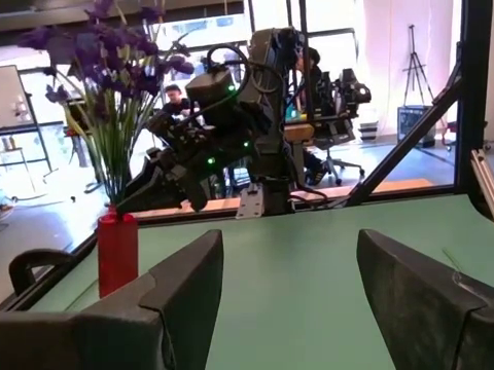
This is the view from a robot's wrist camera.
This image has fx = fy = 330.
Do you know how far the fingertips are from the red vase?
371 mm
